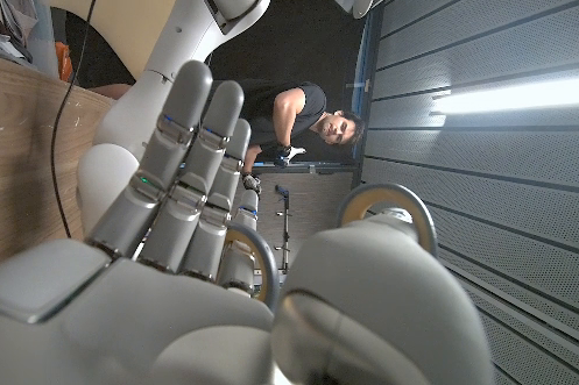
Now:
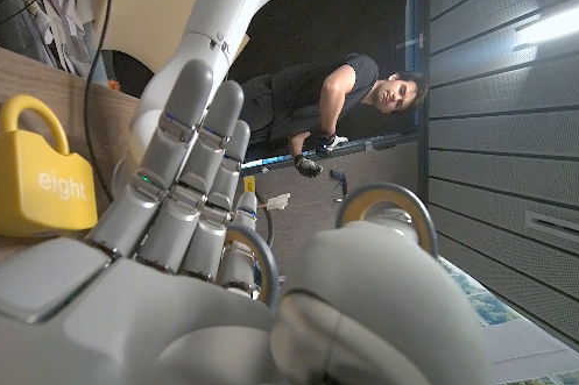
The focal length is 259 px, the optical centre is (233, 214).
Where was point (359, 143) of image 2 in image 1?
[304, 165]
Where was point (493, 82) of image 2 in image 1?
[414, 136]
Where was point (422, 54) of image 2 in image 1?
[366, 97]
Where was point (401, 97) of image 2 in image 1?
[341, 132]
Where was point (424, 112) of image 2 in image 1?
[361, 148]
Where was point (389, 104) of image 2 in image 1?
[331, 136]
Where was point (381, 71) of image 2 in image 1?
[329, 104]
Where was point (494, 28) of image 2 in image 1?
[420, 92]
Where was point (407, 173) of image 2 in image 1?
[340, 200]
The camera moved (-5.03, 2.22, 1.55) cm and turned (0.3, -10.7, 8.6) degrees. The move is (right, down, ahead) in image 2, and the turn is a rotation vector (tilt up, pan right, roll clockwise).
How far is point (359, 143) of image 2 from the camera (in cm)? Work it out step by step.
Same point in image 1: (304, 165)
Lens distortion: small
Without the rotation = (304, 165) rotated by (-0.3, 10.7, -8.6) degrees = (350, 148)
Shift in x = 350 - 359 = -9 px, too small to triangulate
Estimated depth ~ 193.4 cm
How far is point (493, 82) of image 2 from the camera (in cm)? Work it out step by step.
Same point in image 1: (414, 136)
Lens distortion: small, but non-square pixels can throw off triangulation
Estimated depth ~ 138.0 cm
